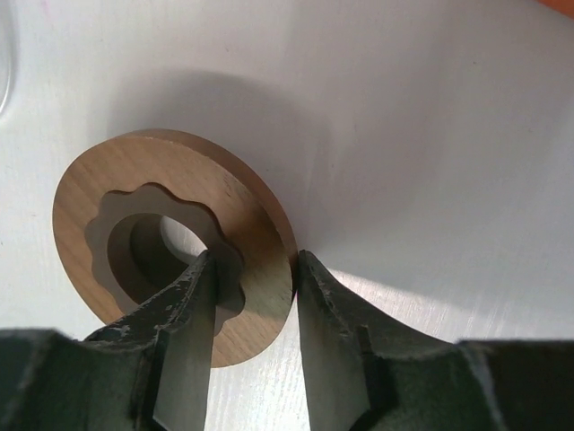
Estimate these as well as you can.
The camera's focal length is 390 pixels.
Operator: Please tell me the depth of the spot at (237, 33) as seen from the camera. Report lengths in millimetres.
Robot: 135
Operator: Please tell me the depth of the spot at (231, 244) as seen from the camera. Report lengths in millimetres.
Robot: 126
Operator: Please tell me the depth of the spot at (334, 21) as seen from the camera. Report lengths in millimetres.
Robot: 125
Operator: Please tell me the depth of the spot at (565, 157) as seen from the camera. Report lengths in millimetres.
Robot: 120
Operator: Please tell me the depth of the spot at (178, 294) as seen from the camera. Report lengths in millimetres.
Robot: 96
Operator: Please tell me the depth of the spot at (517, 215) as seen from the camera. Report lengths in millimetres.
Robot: 129
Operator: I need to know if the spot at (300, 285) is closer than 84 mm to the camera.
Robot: no
